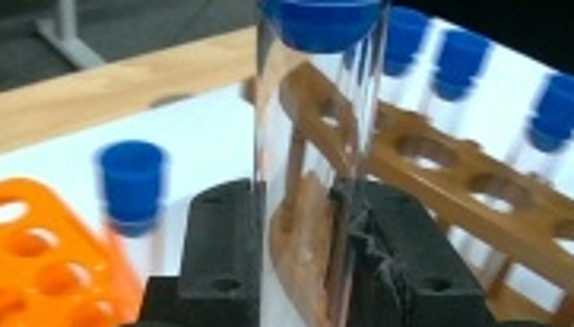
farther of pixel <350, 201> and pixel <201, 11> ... Pixel <201, 11>.
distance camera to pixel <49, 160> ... 14 in.
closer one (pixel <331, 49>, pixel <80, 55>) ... Pixel <331, 49>.
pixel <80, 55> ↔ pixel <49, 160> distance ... 59 in.
